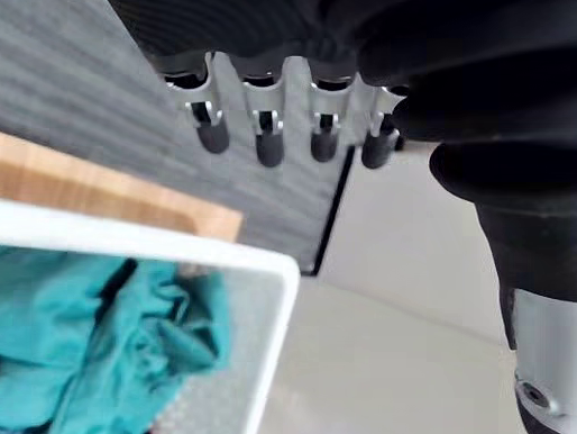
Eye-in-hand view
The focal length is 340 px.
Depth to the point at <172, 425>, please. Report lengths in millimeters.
~297 millimeters.
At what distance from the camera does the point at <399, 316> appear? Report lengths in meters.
~1.269 meters.
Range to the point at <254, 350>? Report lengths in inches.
~10.9 inches.
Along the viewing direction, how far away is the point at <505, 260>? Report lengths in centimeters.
~6.6 centimeters.
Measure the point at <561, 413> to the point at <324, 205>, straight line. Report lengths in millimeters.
~1618 millimeters.
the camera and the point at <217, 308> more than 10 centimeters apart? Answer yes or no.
Yes.
